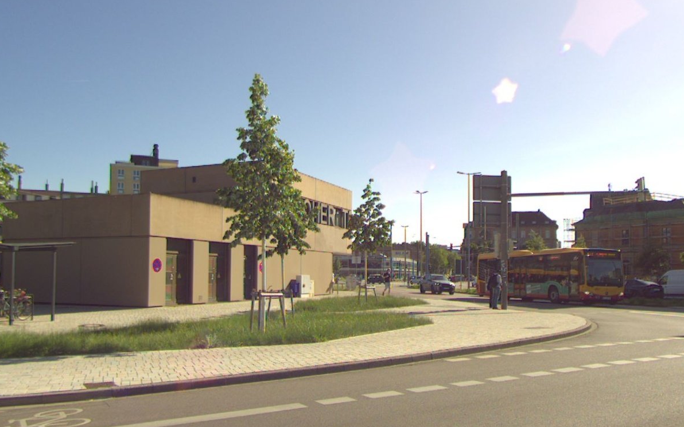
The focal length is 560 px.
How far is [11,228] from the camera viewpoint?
2613cm

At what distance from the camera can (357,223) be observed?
1024 inches

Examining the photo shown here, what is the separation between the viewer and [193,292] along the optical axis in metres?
25.5

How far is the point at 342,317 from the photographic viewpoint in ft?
50.5

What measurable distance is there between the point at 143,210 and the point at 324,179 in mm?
17827

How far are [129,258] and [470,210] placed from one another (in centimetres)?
1535

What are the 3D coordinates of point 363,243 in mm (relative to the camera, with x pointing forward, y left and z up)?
(25866, -959, -1332)

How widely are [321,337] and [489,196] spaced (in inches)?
665

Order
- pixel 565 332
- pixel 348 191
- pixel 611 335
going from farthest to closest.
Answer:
pixel 348 191, pixel 565 332, pixel 611 335

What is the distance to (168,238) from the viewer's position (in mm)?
24700

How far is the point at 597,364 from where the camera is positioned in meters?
8.73

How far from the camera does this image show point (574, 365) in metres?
8.70

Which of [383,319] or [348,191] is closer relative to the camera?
[383,319]

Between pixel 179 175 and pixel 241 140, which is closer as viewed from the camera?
pixel 241 140

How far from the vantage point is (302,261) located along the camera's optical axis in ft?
118

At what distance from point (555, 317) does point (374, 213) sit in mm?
10649

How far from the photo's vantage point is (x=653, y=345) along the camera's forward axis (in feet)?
36.8

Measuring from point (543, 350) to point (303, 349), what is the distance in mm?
4346

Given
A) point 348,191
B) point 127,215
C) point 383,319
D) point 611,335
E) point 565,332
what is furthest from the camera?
point 348,191

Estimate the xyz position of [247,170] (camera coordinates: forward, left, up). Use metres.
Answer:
(13.98, 2.35, 1.01)

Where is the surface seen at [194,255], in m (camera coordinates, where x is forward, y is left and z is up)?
(25.72, 6.81, -1.87)

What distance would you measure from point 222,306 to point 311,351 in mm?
13612

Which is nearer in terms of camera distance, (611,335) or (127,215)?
(611,335)
